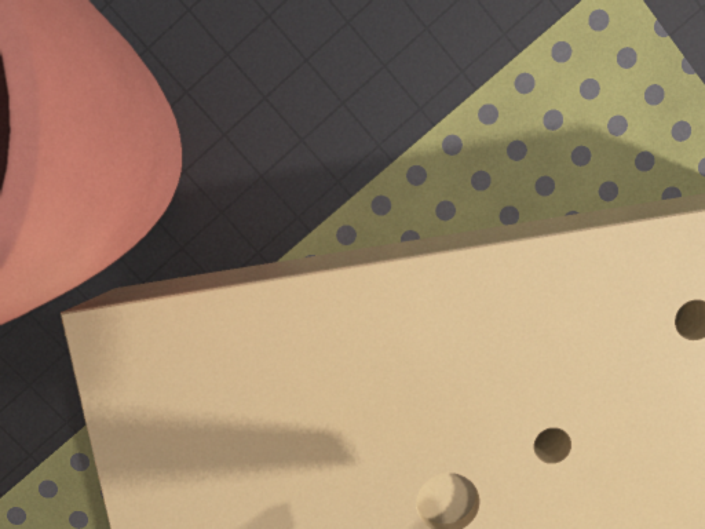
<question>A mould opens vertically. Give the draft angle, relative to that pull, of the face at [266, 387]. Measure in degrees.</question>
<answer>90</answer>
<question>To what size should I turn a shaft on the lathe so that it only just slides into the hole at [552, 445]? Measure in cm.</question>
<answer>1.0</answer>
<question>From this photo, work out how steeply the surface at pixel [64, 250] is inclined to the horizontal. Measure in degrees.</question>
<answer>89</answer>
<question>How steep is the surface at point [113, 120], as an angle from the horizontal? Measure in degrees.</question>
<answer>89</answer>
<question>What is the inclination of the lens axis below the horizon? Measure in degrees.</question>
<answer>82</answer>
